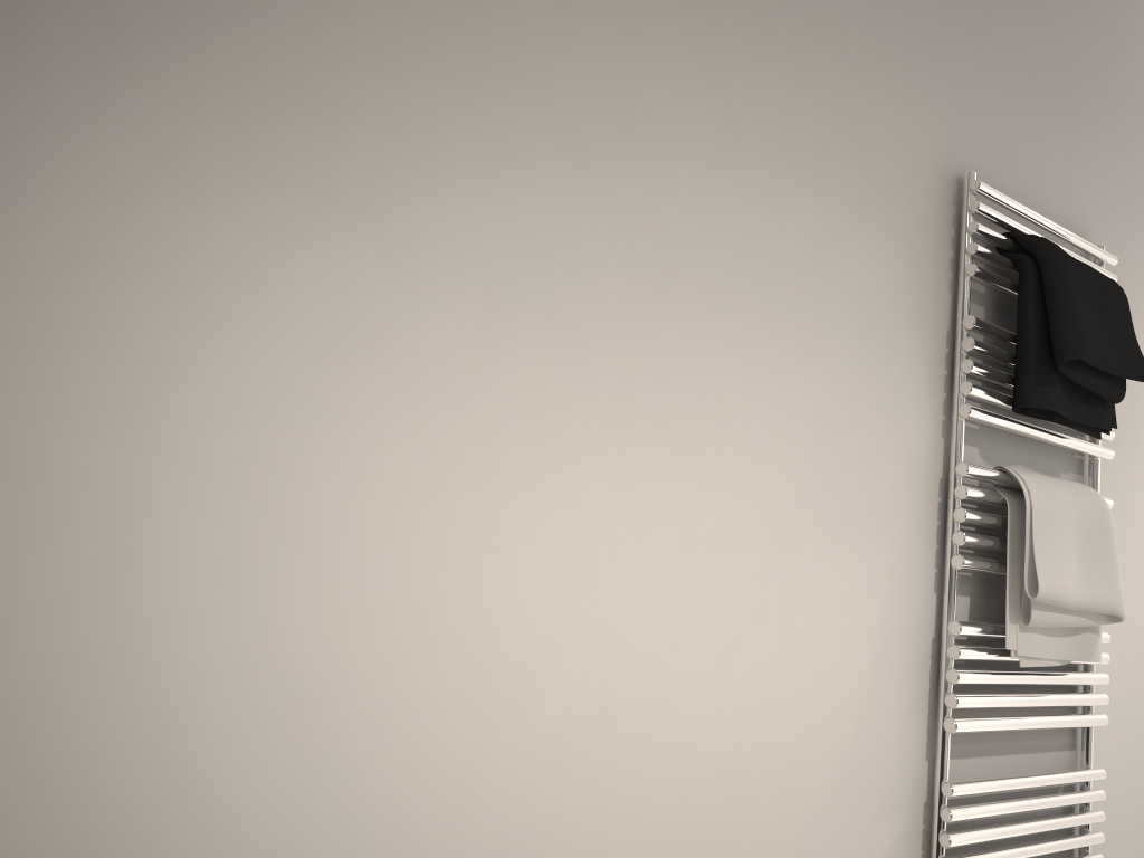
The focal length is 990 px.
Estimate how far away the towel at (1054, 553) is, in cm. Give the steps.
Edge pixels: (1055, 476), (1061, 664)
Actual size ≈ 30.1 cm
Size in the image = sqrt((1061 - 1055)^2 + (664 - 476)^2) = 188 px
Distance from the camera = focal length * actual size / size in the image = 990 * 30.1 / 188 = 158.5 cm
